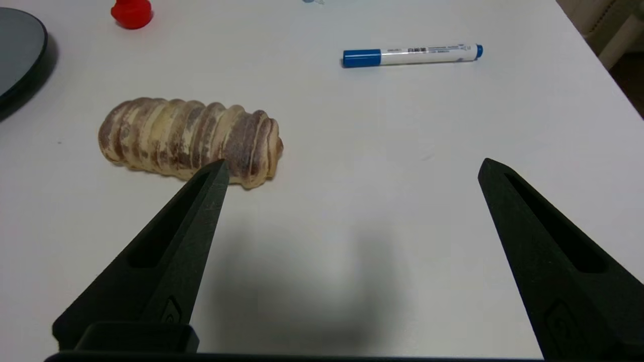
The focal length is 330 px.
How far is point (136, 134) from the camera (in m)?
0.255
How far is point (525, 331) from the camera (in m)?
0.206
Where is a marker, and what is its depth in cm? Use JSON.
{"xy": [410, 54], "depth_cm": 34.4}
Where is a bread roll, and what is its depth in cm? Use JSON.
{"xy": [189, 138], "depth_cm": 25.0}
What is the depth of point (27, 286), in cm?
22.8
